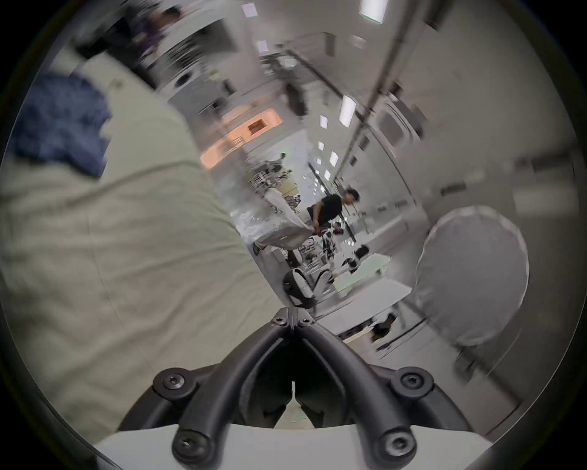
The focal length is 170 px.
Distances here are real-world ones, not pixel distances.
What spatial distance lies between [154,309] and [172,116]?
0.870 meters

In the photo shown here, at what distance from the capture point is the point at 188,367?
0.828ft

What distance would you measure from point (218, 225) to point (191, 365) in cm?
58.8

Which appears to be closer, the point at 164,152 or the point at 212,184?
the point at 164,152

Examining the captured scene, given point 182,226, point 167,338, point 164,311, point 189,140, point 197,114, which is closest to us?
point 167,338

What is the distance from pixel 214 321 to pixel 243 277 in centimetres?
34.2

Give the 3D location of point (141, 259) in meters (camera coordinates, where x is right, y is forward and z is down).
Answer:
(-0.324, 0.275, 0.052)

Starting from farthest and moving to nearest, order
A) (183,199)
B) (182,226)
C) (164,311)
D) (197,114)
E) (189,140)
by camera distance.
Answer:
(197,114), (189,140), (183,199), (182,226), (164,311)

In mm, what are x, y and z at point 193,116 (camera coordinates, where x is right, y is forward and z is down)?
(-1553, 2000, -1846)

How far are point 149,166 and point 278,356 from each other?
0.589 m

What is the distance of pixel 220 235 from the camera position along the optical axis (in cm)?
72.0

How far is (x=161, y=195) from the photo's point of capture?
40.8 centimetres

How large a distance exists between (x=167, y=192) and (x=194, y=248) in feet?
0.669

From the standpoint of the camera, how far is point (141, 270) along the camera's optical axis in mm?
265

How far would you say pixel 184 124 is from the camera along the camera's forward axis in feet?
2.324

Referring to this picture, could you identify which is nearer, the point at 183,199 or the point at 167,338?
the point at 167,338

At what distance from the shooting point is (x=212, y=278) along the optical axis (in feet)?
1.733

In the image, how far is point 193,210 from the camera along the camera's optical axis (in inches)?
22.42

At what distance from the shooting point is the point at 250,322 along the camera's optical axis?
626 mm

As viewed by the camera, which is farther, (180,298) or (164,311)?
(180,298)

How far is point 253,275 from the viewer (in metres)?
0.910

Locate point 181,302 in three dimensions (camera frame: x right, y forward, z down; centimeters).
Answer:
(-27.0, 34.1, 16.1)

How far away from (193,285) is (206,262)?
0.405 feet
